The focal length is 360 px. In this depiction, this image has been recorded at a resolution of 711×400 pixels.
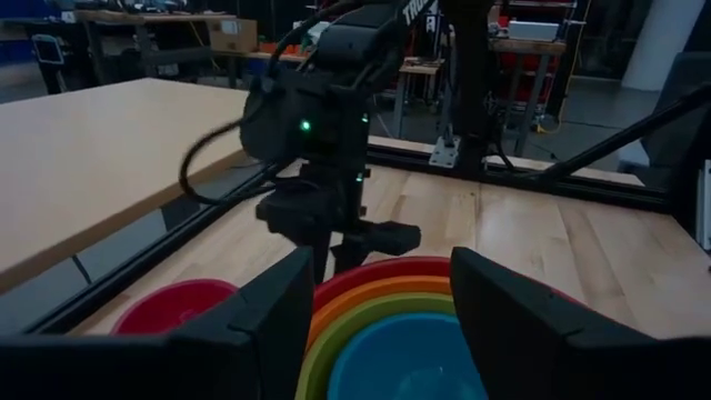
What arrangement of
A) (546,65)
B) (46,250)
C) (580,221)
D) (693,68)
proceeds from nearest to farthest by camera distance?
(46,250)
(580,221)
(693,68)
(546,65)

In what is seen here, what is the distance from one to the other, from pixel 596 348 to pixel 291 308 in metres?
0.055

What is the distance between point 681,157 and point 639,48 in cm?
480.3

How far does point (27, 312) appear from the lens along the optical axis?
0.366 meters

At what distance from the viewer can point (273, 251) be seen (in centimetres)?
49.7

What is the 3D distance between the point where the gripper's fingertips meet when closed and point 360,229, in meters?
0.246

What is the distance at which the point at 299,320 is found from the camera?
84 millimetres

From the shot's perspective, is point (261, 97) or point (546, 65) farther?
point (546, 65)

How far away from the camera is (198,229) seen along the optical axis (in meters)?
0.526

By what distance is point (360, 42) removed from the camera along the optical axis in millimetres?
317

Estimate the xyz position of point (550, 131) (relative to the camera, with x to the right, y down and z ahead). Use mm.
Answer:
(1874, -696, 3480)

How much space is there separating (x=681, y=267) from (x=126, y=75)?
4099mm

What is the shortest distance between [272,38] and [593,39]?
390.9 cm

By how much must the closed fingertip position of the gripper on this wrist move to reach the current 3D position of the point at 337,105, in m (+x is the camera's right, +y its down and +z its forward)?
(-0.028, -0.105, 0.204)

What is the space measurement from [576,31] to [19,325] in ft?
13.223

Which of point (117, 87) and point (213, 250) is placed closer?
point (213, 250)

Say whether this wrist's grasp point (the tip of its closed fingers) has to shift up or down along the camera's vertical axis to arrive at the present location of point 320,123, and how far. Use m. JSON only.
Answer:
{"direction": "up", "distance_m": 0.085}

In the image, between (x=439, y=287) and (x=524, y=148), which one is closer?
(x=439, y=287)

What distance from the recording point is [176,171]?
61.2 centimetres

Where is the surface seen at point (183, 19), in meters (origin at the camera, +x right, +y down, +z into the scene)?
(-1.496, -1.579, 3.062)

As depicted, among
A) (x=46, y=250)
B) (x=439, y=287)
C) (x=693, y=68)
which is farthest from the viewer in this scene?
(x=693, y=68)

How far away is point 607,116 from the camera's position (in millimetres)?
3711

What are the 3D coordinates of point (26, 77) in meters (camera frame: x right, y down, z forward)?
(-3.549, -1.347, 3.811)

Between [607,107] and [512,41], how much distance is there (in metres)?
2.535

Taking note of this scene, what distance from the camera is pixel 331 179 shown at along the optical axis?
334 millimetres

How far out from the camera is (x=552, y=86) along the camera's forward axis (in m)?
3.424

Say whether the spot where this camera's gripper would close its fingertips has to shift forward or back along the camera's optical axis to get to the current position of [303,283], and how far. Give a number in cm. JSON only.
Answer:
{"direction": "back", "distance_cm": 2.3}
